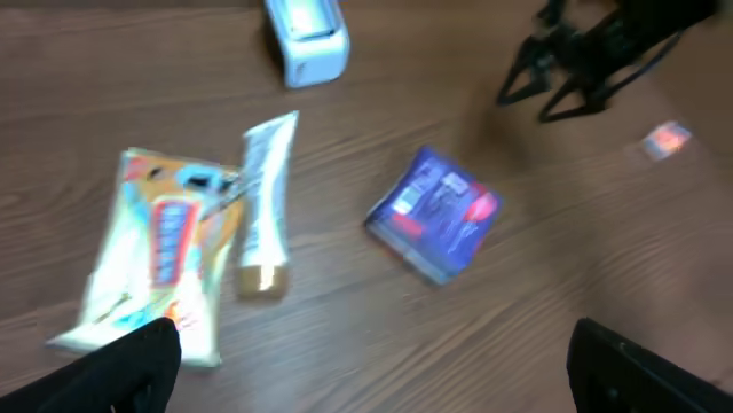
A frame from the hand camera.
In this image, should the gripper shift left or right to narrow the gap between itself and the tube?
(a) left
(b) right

a

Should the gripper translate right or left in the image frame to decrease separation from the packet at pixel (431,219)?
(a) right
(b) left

a

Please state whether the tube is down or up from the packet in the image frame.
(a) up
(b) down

a

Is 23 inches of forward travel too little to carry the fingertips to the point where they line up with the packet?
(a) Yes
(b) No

b

